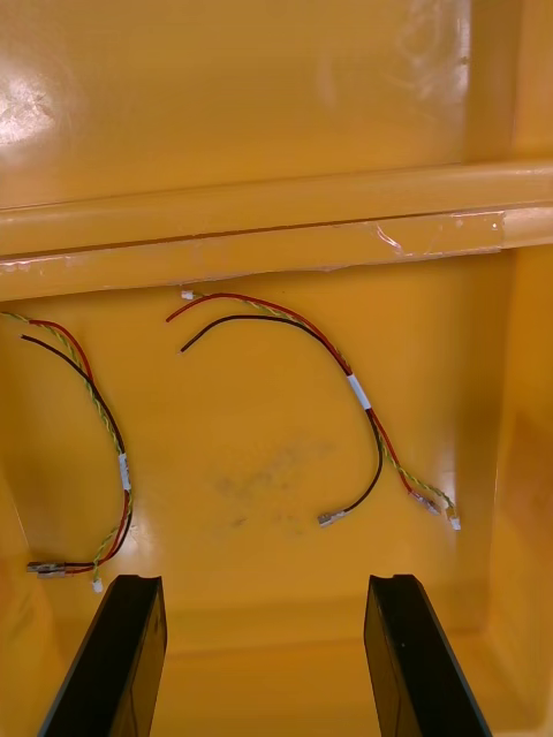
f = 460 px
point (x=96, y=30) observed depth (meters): 0.199
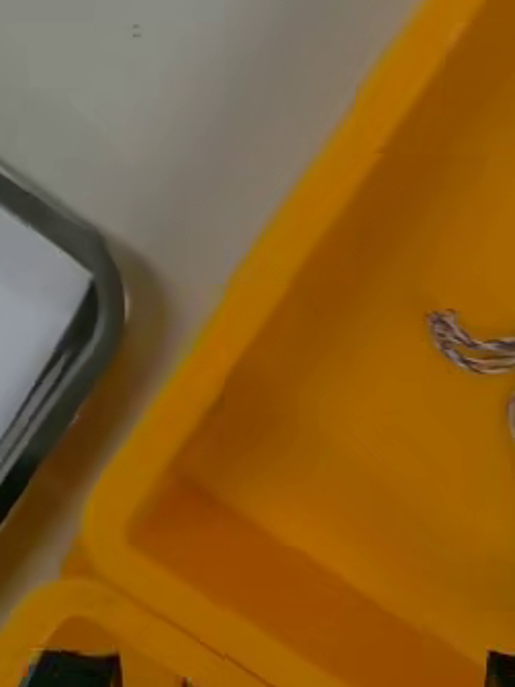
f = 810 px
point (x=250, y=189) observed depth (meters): 0.325
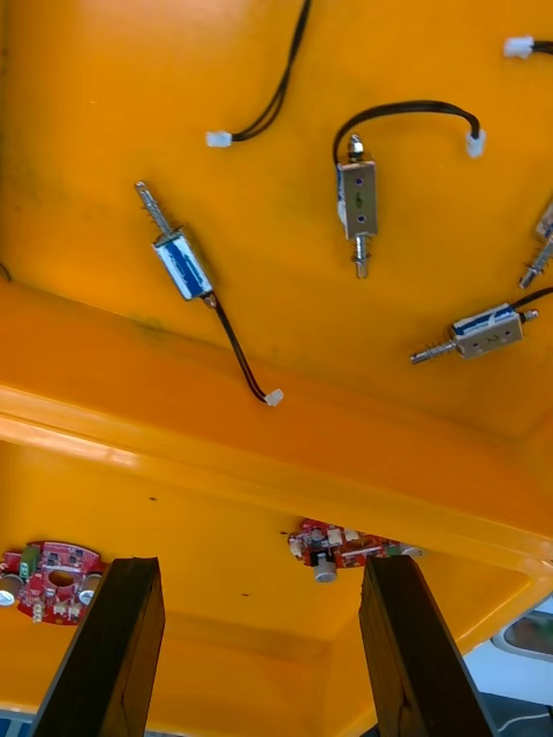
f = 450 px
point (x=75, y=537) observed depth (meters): 0.325
